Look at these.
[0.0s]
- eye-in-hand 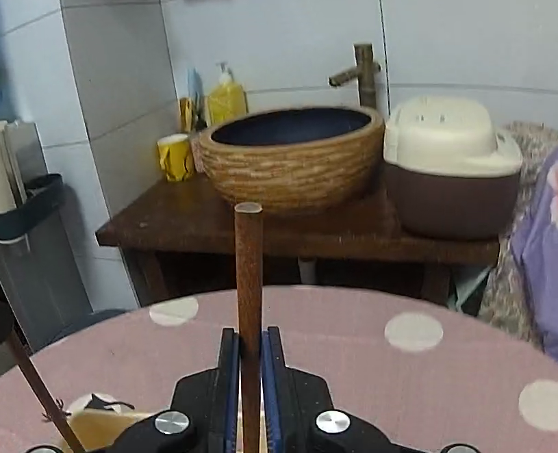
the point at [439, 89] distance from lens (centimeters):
97
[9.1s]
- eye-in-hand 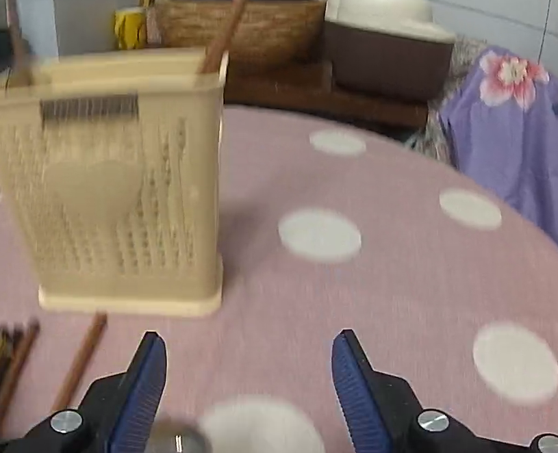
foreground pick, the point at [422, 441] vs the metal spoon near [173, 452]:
point at [422, 441]
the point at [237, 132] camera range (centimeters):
53
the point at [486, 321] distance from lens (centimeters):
28
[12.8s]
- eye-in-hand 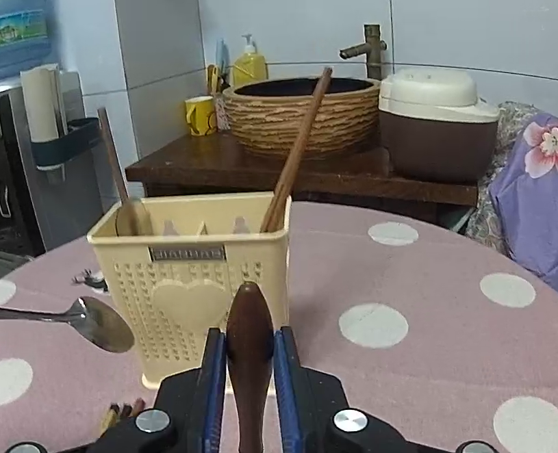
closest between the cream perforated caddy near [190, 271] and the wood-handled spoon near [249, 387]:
wood-handled spoon
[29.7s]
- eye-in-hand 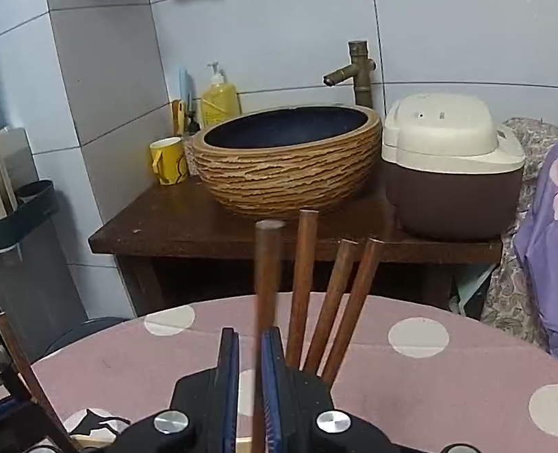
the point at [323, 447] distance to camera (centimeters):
7
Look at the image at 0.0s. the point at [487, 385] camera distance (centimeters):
38
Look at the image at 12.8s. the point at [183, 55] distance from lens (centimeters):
116
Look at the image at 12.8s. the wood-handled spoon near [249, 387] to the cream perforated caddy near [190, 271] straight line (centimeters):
17
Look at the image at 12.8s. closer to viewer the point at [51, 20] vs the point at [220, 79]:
point at [51, 20]
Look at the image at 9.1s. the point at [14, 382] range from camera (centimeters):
21
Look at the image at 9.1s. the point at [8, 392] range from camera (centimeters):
20
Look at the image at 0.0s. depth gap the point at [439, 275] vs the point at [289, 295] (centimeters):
13
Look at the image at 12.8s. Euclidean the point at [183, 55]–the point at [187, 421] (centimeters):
125
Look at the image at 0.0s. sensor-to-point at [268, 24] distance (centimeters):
100
